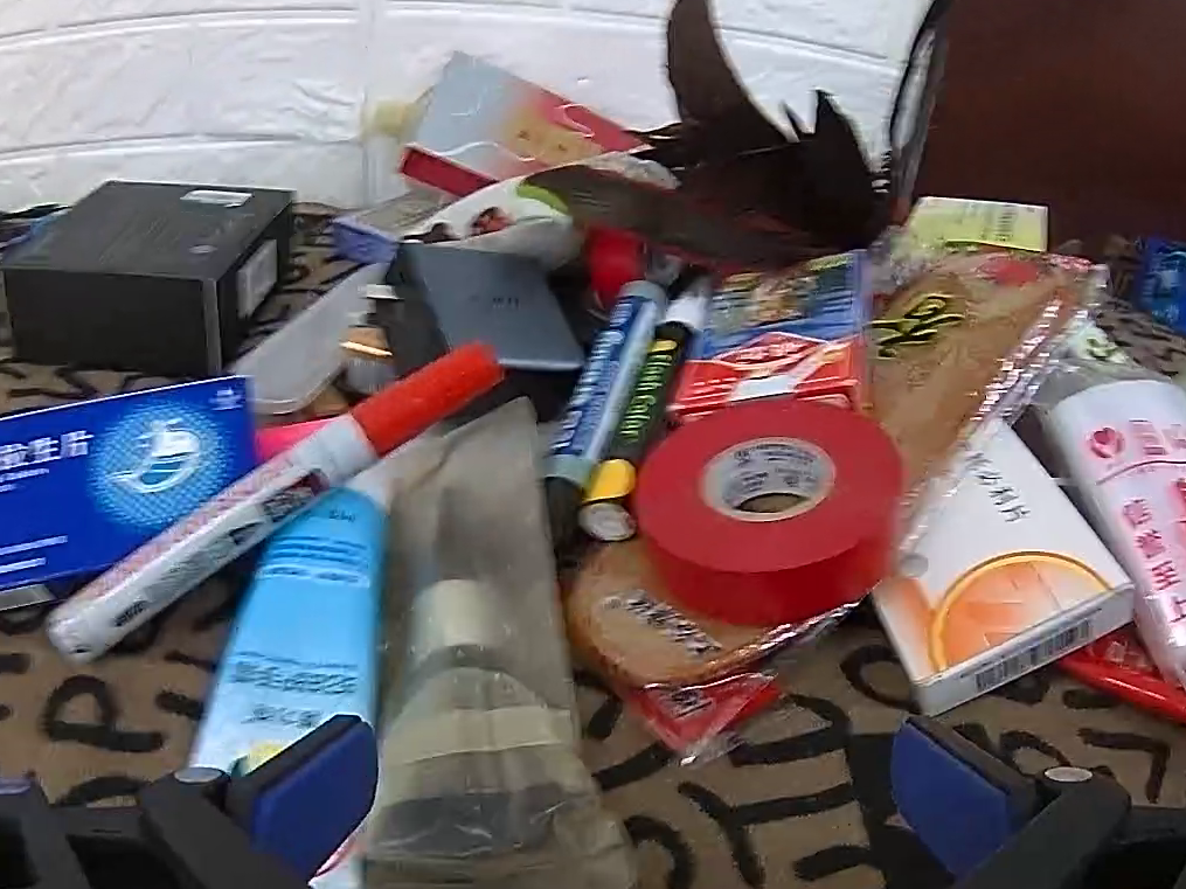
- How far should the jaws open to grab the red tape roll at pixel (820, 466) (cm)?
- 6.8cm
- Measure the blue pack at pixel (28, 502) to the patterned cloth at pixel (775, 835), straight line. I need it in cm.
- 22.3cm
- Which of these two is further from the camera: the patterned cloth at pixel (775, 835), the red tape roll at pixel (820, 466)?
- the red tape roll
